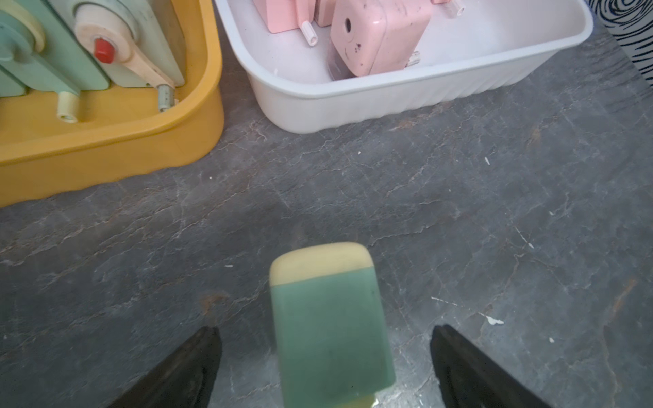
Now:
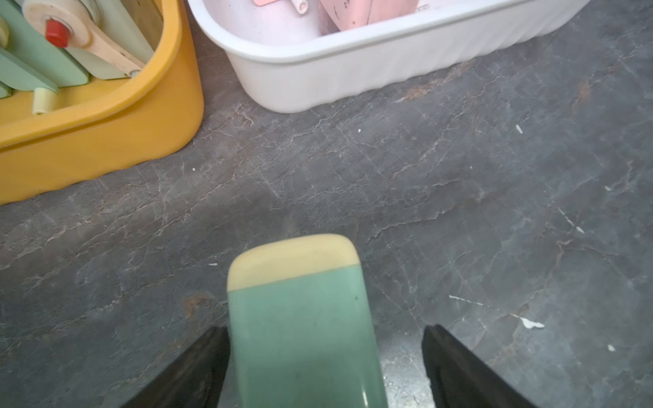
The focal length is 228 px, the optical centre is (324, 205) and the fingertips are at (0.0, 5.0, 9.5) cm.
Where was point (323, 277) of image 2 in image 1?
[350, 275]
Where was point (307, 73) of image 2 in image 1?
[323, 105]
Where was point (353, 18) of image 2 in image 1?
[361, 61]
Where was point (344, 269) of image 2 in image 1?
[364, 269]
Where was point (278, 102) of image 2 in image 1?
[293, 125]
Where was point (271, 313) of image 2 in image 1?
[309, 303]
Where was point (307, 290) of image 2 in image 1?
[337, 285]
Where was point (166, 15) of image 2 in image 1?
[209, 47]
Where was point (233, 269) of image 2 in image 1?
[275, 267]
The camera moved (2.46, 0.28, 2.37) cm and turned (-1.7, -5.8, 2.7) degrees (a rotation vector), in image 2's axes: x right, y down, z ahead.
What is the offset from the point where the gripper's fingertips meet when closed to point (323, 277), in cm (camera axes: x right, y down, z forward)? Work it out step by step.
Same point in image 1: (350, 275)
Lens distortion: small
Corrected for the turn = (350, 275) rotated by (1.7, 5.8, -2.7) degrees = (377, 267)
Parallax in x = 377 - 323 = 54 px
Pixels from centre = 377 - 324 = 53 px
Depth = (focal length * move right - pixels from centre * move ahead) / parallax = (228 * 2.46 - 53 * 2.37) / 54 = (560.88 - 125.61) / 54 = 435.27 / 54 = 8.1 cm
Right of the camera ≈ 0.0 cm
Down from the camera ≈ 2.4 cm
Offset = (right, down, depth) - fingertips = (0.0, 2.4, 8.1) - (0.0, 5.0, 9.5) = (0.0, -2.6, -1.4) cm
Would the fingertips close on that exact spot? no
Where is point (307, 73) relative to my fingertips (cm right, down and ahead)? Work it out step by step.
Same point in image 1: (323, 105)
Lens distortion: small
Corrected for the turn = (323, 105) rotated by (1.7, 5.8, -2.7) degrees = (341, 96)
Parallax in x = 341 - 307 = 34 px
Pixels from centre = 341 - 324 = 17 px
Depth = (focal length * move right - pixels from centre * move ahead) / parallax = (228 * 2.46 - 17 * 2.37) / 34 = (560.88 - 40.29) / 34 = 520.59 / 34 = 15.3 cm
Right of the camera ≈ -1.1 cm
Down from the camera ≈ -8.3 cm
Offset = (right, down, depth) - fingertips = (-1.1, -8.3, 15.3) - (0.0, 5.0, 9.5) = (-1.1, -13.3, 5.8) cm
Would the fingertips close on that exact spot? no
